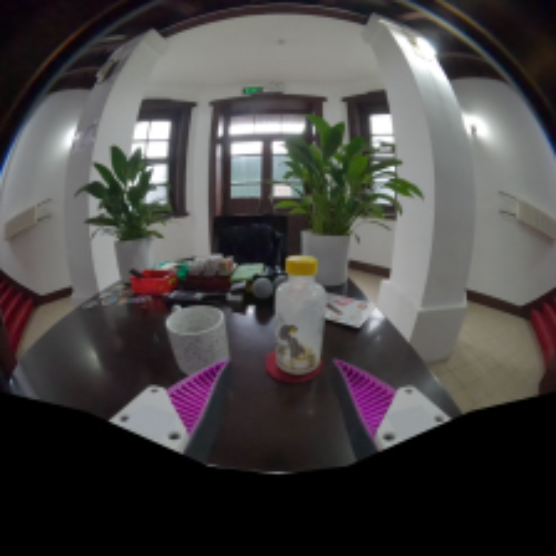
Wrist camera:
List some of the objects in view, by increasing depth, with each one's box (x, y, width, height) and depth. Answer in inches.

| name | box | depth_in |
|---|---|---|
| clear bottle | [276, 256, 49, 119] | 10.3 |
| white speckled mug | [166, 305, 62, 70] | 10.4 |
| red coaster | [266, 352, 57, 30] | 12.8 |
| white paper booklet | [325, 293, 50, 35] | 19.6 |
| red plastic basket | [129, 271, 50, 24] | 22.2 |
| green potted plant | [74, 146, 97, 134] | 23.2 |
| green potted plant | [276, 114, 146, 171] | 24.1 |
| black chair | [213, 216, 75, 52] | 42.7 |

